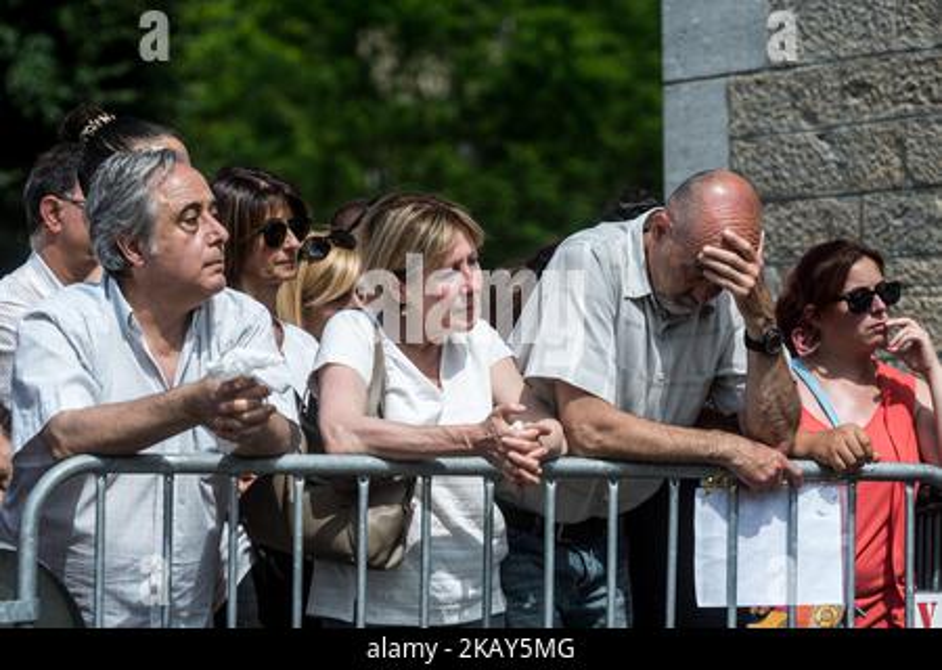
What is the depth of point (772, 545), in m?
9.315
